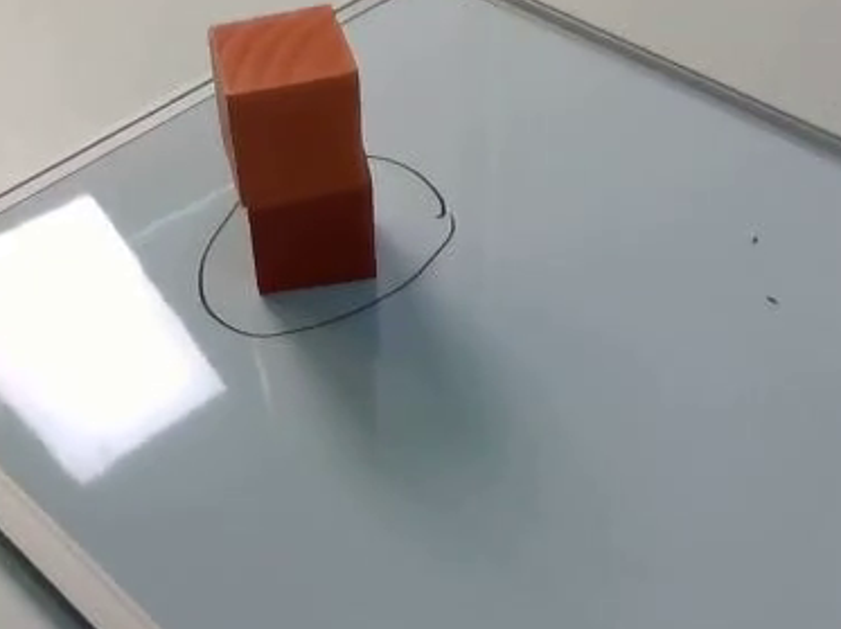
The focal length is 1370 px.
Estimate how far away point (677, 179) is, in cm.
60.2
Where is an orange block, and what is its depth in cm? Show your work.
Location: (285, 73)
Opposite edges: (273, 17), (308, 196)
Size in pixels = √((308 − 273)² + (196 − 17)²) = 182 px
Actual size ≈ 6.8 cm
Depth = focal length × actual size ÷ size in pixels = 1370 × 6.8 ÷ 182 = 51.2 cm
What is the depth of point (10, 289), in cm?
60.0
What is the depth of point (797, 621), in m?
0.444
